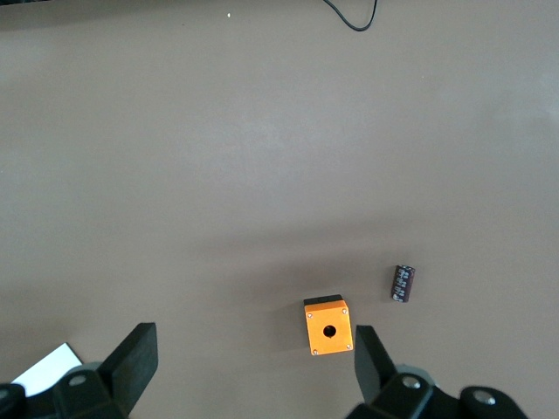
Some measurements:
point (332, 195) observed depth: 61.0 centimeters.
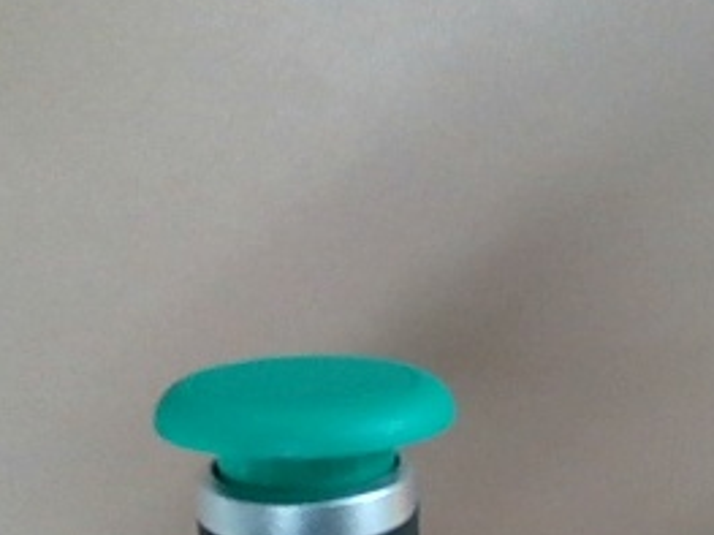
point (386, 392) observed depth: 13.5 centimeters.
